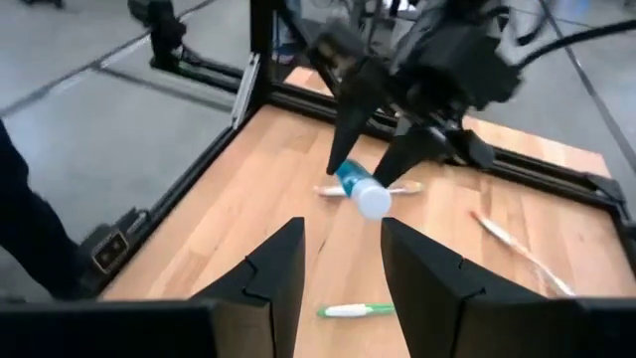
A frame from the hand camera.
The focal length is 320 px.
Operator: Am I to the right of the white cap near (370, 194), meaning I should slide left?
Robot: no
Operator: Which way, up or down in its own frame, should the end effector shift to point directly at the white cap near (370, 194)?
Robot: down
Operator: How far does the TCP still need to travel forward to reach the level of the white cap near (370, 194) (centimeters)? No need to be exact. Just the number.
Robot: 9
